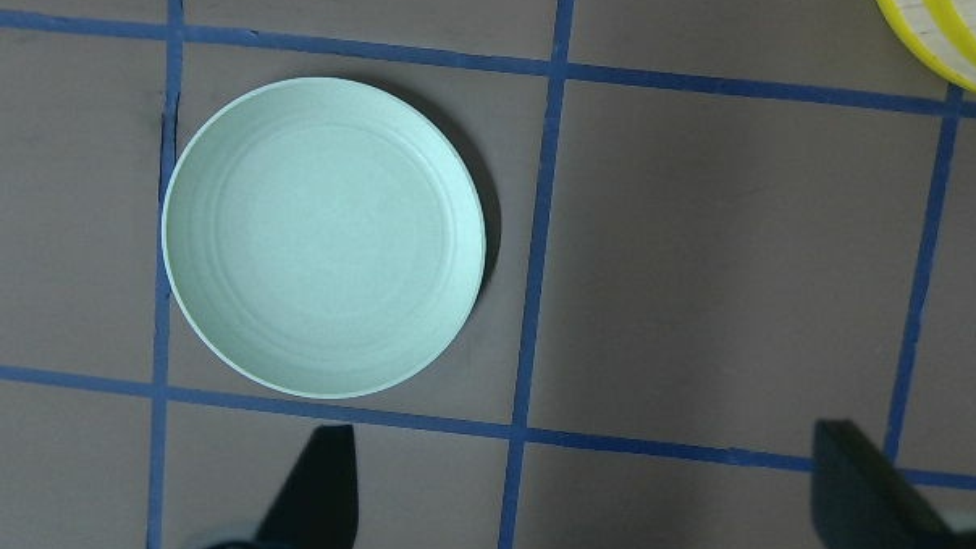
fingertips to the plate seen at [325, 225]: 0.35 meters
